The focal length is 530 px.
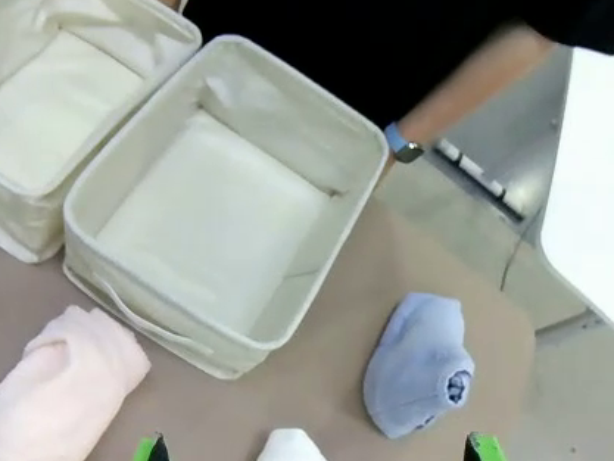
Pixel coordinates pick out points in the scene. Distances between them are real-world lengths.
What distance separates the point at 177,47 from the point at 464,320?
0.496 meters

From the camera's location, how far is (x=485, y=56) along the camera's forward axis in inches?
23.33

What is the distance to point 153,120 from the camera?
50.9cm

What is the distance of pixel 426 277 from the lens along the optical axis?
0.686m

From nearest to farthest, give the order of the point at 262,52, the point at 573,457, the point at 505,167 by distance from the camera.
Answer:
the point at 262,52 < the point at 573,457 < the point at 505,167

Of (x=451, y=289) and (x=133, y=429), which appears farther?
(x=451, y=289)

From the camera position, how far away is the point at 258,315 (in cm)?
56.3

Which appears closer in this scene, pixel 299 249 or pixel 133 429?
pixel 133 429

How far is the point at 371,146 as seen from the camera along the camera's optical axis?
22.47 inches

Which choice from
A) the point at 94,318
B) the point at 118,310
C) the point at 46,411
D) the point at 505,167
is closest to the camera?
the point at 46,411

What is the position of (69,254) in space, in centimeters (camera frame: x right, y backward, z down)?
(-21.6, -45.8, 1.8)

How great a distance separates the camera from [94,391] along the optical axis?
1.324ft

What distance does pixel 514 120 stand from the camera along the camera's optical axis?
2.041 m

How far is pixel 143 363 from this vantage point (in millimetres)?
447

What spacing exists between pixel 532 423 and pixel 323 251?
168.4cm

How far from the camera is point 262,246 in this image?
1.987 ft

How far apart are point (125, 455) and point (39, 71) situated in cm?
45.7

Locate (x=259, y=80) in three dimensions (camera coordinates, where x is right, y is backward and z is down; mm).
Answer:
(-52, -581, -167)

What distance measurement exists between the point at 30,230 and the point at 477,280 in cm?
56.8

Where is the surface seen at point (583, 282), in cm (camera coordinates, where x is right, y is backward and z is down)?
(47.3, -83.2, 7.9)

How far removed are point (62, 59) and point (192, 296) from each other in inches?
13.55

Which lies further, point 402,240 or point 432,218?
point 432,218

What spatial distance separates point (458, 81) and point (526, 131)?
5.140ft
